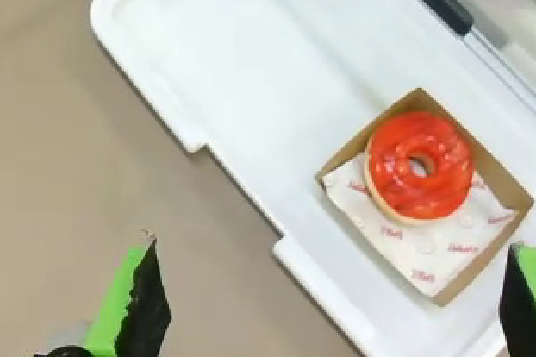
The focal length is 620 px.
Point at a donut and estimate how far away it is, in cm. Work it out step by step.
Pixel: (417, 156)
Endpoints: (419, 112), (419, 223)
Size in pixels = 223 - 112 = 111 px
Real size: about 9.2 cm
Distance from the camera = focal length * real size / size in pixels = 620 * 9.2 / 111 = 51.4 cm
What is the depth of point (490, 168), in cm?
51.1
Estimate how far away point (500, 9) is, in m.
0.385
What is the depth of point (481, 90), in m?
0.576
